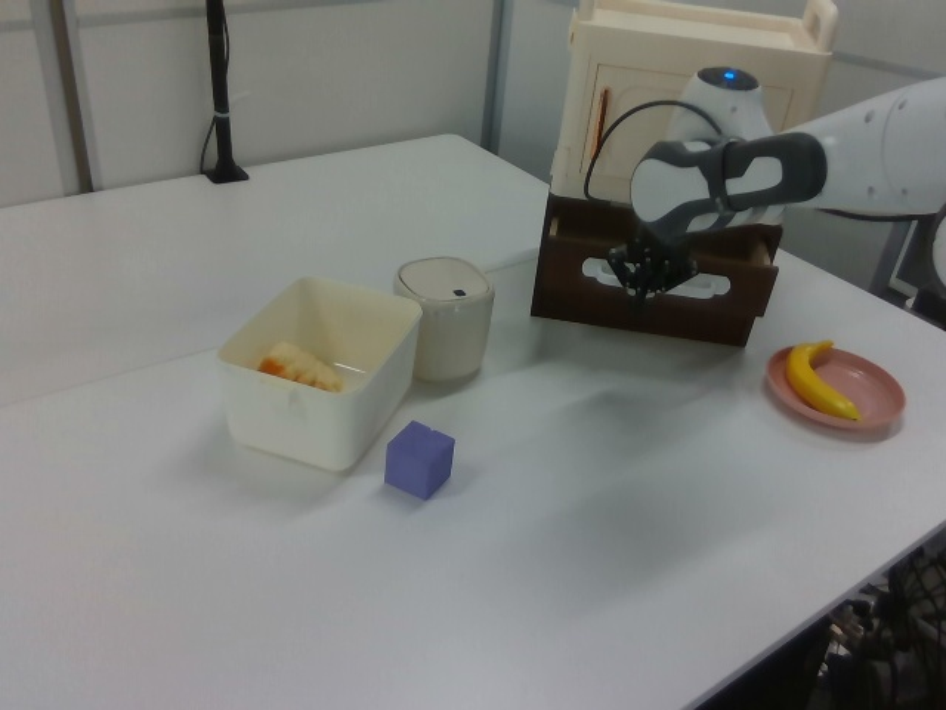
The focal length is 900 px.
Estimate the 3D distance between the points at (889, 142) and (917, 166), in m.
0.033
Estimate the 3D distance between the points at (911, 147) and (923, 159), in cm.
1.4
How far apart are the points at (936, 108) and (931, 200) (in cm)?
7.2
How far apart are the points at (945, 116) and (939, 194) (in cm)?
6.2
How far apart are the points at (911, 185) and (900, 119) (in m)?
0.054
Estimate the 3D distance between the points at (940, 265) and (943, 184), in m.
0.098
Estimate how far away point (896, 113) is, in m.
0.730
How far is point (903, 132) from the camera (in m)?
0.717
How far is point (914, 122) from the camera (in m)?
0.710
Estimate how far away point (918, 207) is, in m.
0.743
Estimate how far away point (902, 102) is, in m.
0.732
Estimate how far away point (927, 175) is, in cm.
70.7
